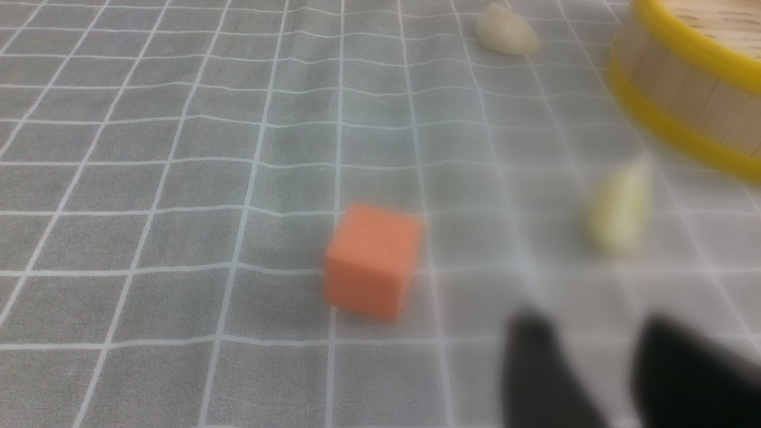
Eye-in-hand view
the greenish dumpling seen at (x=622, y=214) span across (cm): 3
